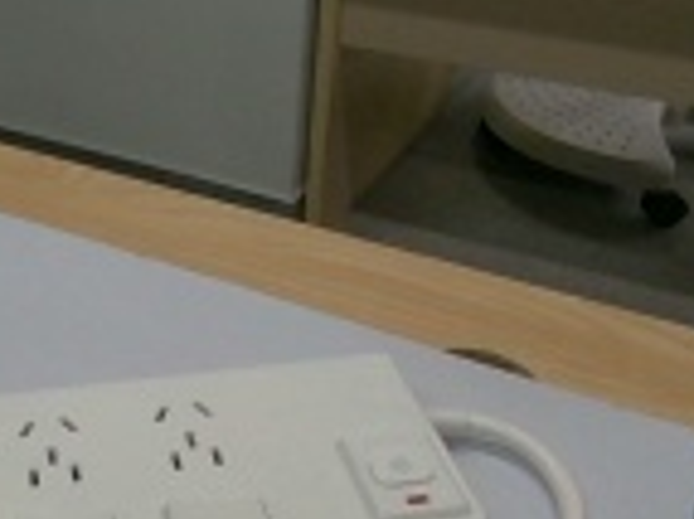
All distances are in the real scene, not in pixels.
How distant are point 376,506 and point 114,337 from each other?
5.92 inches

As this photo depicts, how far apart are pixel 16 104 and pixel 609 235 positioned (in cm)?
98.8

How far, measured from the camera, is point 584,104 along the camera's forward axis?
1977mm

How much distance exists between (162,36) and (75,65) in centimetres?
17.8

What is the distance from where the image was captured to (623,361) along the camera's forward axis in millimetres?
465

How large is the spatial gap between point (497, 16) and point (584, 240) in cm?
42.8

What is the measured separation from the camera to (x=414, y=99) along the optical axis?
1984 millimetres

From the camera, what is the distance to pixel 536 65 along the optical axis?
4.992ft

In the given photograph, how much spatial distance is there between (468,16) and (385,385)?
4.020ft

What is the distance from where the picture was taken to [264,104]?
1638 mm

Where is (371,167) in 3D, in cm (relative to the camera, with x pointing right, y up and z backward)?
(3.0, 15.1, -186.0)

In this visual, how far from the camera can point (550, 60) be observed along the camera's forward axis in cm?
151.3

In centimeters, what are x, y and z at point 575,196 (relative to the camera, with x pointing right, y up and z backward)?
(35.7, 9.7, -190.7)

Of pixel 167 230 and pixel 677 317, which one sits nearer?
pixel 167 230

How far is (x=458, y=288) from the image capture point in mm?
505

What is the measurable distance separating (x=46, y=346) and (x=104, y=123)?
4.610 feet

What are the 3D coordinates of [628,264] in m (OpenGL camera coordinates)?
(0.402, -0.014, -1.730)

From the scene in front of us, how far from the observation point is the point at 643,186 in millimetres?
1844

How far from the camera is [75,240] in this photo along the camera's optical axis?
47.5 cm
